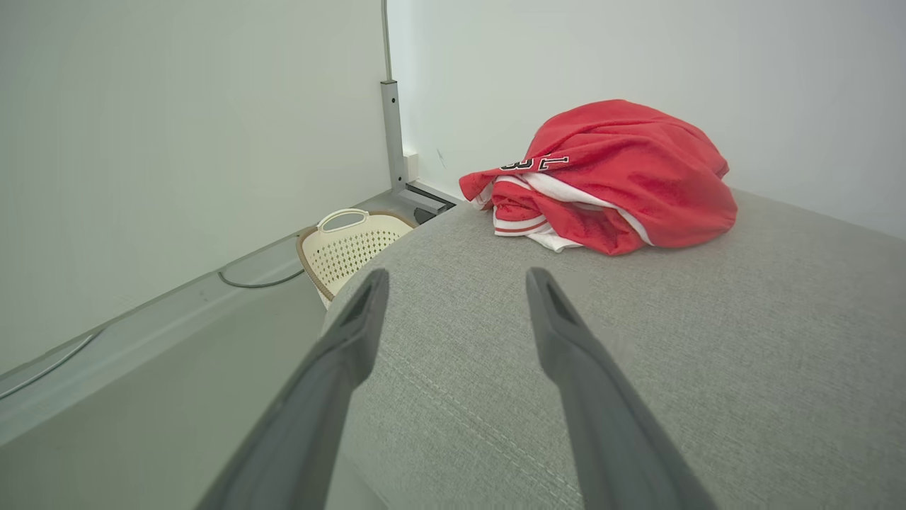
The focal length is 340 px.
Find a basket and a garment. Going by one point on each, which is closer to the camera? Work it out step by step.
Basket: at (354, 244), depth: about 82.4 cm
Garment: at (609, 178), depth: about 29.0 cm
Comparison: 29.0 < 82.4
Closer to the camera: garment
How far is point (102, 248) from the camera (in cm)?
55.8
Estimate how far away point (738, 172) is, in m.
0.58
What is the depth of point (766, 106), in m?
0.52
